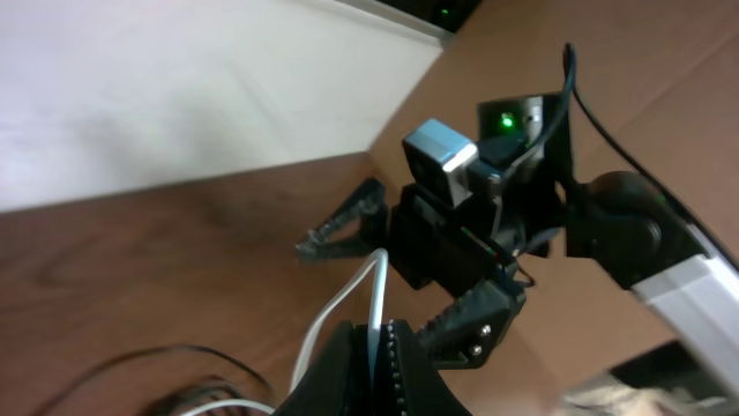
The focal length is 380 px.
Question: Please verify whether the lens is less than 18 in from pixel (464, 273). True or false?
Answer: True

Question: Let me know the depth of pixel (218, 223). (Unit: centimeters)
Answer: Approximately 64.2 cm

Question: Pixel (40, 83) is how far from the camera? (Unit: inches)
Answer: Approximately 14.9 in

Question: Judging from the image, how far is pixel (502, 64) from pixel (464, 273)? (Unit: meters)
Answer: Approximately 0.754 m

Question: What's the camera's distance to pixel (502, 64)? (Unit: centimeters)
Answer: Approximately 85.3 cm

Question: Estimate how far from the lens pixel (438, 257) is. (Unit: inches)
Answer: Approximately 10.3 in

